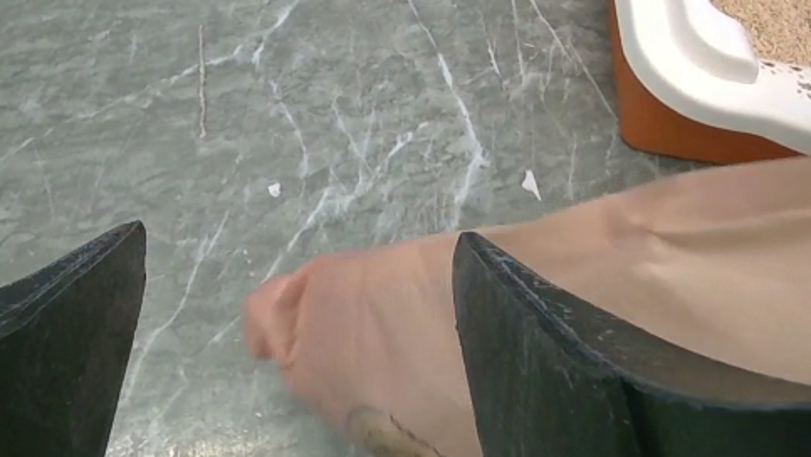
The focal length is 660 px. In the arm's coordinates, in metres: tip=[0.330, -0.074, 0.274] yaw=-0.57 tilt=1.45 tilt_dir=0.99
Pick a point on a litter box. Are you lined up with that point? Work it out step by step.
Litter box: at (699, 96)
Going straight down, the gripper lands at: (293, 442)
Error right in the image ≈ 0.217 m
Error up in the image ≈ 0.162 m
Image right, in the arm's axes = (cos(yaw), sin(yaw)) = (cos(-0.57), sin(-0.57)) = (0.842, -0.540)
Image up, in the arm's axes = (-sin(yaw), cos(yaw)) = (0.540, 0.842)
Move = error right * image right + error up * image up = 0.217 * (0.842, -0.540) + 0.162 * (0.540, 0.842) = (0.270, 0.019) m
Target = tip + move = (0.330, -0.074) + (0.270, 0.019) = (0.600, -0.055) m
Distance to move = sqrt(0.270^2 + 0.019^2) = 0.271 m
Lined up (within 0.02 m)? 0.271 >= 0.02, so no
